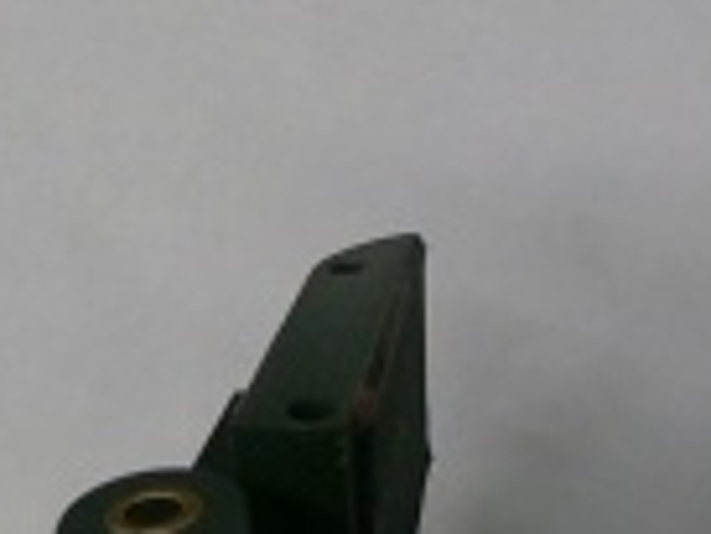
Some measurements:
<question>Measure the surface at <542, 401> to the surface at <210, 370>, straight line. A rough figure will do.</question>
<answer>About 4 centimeters.</answer>
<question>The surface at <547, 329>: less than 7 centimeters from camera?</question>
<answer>nope</answer>
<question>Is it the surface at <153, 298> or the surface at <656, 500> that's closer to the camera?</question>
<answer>The nearer one is the surface at <656, 500>.</answer>
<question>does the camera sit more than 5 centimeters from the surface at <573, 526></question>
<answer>yep</answer>
